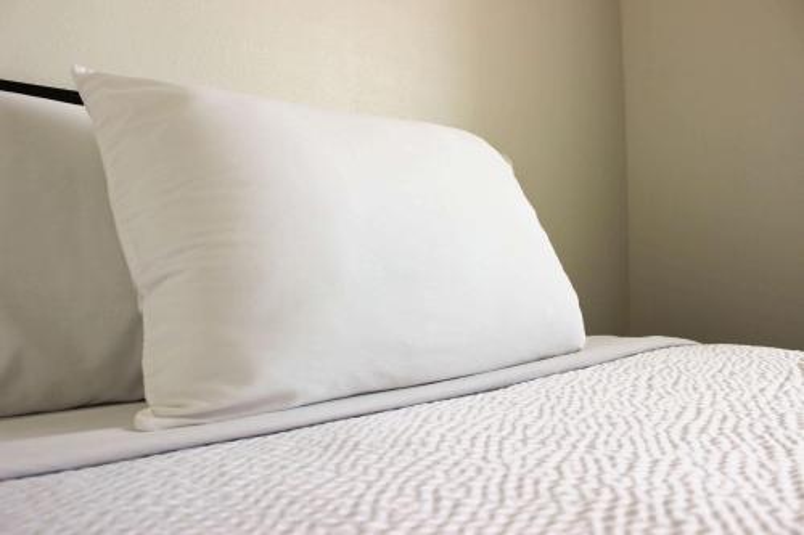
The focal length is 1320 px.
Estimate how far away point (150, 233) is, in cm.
164.1
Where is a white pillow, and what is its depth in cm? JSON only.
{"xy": [317, 253], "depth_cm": 163.0}
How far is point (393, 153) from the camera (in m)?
1.83
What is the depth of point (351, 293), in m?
1.64
